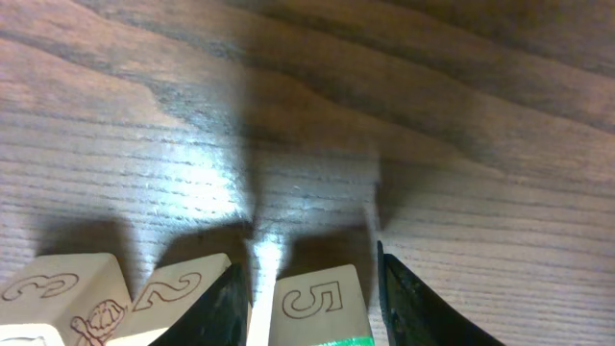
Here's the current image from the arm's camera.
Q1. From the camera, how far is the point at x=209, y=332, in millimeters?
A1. 63 mm

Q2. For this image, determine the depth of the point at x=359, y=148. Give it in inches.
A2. 3.8 in

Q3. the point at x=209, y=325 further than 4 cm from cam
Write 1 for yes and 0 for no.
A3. 1

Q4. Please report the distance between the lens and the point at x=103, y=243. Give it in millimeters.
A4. 107 mm

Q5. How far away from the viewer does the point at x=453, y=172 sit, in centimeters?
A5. 10.0 cm

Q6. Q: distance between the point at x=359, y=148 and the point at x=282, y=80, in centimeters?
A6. 3.1 cm

